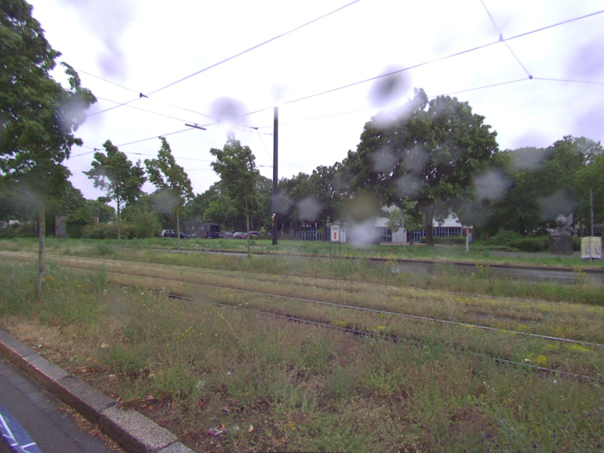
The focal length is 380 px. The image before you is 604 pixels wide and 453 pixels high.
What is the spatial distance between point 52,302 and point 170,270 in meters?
7.55

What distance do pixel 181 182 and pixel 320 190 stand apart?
25500mm

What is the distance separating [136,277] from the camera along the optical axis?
11936 mm

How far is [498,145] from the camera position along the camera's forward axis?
27.8m

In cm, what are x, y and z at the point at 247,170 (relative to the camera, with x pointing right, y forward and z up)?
(-255, 1750, 256)

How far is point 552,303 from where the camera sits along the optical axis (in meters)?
7.58

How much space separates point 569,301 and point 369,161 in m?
23.3

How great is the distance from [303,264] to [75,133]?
8407 millimetres

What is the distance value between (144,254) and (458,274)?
16.2 meters

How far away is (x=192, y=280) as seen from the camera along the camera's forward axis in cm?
1130

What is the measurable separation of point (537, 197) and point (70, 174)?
167 feet

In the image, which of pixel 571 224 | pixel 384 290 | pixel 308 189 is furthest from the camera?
pixel 308 189

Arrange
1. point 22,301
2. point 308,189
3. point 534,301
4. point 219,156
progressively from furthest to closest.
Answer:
point 308,189 > point 219,156 > point 534,301 > point 22,301

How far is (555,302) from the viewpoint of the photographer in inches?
298

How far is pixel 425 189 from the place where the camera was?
89.1 ft

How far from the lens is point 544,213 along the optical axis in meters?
47.4

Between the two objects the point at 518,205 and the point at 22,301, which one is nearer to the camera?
the point at 22,301

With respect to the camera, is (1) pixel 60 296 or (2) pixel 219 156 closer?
(1) pixel 60 296

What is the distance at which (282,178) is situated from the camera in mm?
53341

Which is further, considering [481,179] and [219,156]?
[481,179]

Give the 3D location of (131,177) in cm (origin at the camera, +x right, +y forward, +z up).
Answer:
(-1112, 2442, 308)

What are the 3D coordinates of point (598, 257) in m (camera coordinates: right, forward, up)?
(12.07, 15.55, -1.24)

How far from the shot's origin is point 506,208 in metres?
48.8
